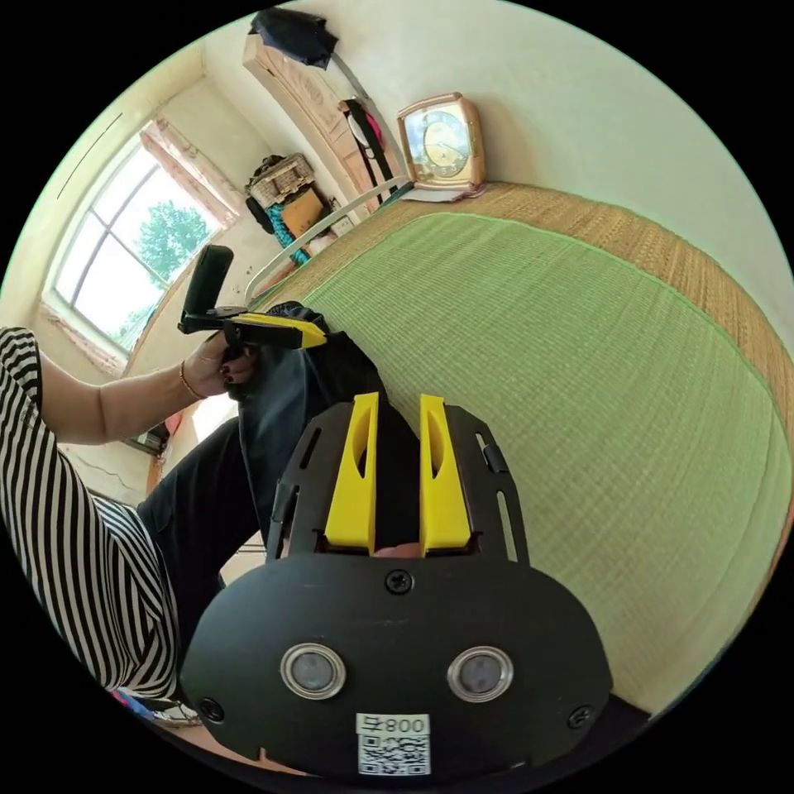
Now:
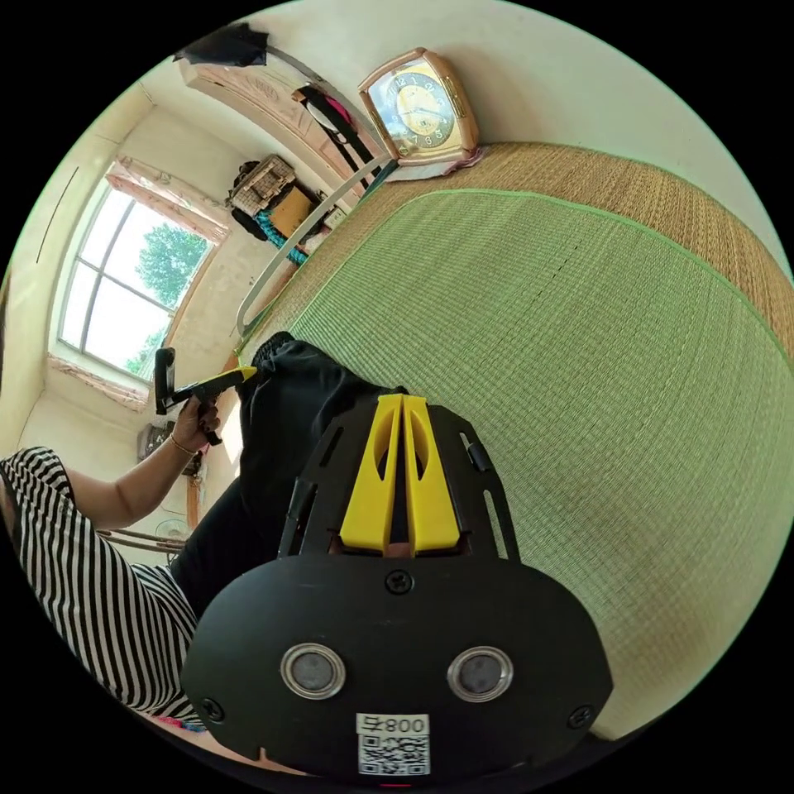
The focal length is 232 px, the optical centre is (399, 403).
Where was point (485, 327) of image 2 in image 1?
[466, 300]
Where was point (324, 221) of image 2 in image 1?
[332, 227]
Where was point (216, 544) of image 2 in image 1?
[194, 477]
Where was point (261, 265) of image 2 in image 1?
[263, 256]
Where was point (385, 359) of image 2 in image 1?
[390, 318]
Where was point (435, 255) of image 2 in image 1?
[435, 256]
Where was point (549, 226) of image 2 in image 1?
[521, 244]
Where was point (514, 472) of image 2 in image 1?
[484, 380]
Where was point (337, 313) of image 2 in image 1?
[350, 290]
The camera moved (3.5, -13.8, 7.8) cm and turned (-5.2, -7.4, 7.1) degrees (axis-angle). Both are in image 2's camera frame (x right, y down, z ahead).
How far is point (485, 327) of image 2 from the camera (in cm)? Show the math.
Same point in image 1: (466, 300)
Lens distortion: too large to triangulate
Depth by eye: about 26.1 cm
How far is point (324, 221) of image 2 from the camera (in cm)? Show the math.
Same point in image 1: (332, 227)
Lens distortion: too large to triangulate
Depth by eye: about 163.9 cm
